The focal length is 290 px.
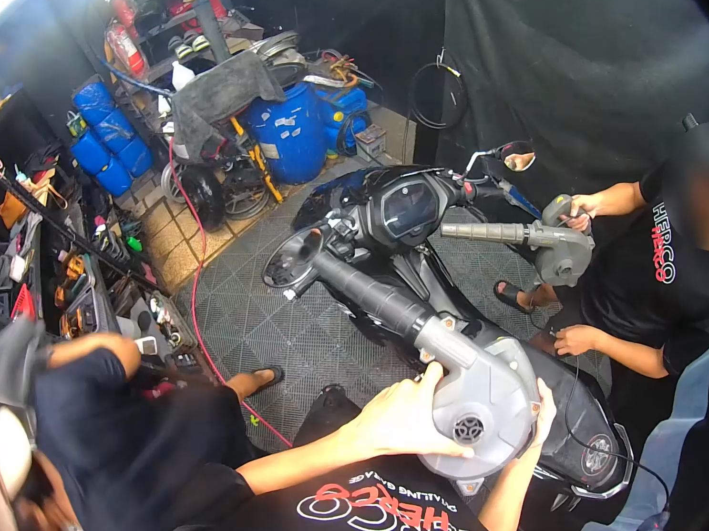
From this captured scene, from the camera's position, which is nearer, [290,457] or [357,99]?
[290,457]

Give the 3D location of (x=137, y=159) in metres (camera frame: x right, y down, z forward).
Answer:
(-2.062, -1.023, 2.111)

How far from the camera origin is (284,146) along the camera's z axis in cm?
162.3

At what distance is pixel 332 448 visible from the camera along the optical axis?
0.312m

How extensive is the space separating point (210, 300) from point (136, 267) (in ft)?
2.076

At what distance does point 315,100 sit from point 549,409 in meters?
1.829

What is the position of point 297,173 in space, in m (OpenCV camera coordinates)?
(-0.383, -0.631, 1.923)

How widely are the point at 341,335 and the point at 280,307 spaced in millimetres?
384

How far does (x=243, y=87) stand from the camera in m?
1.101

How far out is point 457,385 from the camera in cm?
32.0

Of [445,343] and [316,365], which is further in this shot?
[316,365]

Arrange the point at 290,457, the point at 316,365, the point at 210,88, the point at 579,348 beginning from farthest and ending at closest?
the point at 316,365
the point at 210,88
the point at 579,348
the point at 290,457

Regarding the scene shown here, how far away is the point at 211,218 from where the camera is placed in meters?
1.750

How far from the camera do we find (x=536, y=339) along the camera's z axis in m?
1.108

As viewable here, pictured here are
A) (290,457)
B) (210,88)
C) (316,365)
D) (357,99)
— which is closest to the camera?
(290,457)

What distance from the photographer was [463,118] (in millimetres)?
1338

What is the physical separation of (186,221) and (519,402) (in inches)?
92.84

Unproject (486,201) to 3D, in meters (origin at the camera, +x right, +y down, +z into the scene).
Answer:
(0.843, -0.397, 1.695)

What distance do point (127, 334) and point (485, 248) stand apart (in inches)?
82.28

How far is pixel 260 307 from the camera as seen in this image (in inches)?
64.08

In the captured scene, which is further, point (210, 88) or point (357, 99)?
point (357, 99)

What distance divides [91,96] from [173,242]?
60.34 inches

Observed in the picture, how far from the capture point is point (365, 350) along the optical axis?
1534 mm
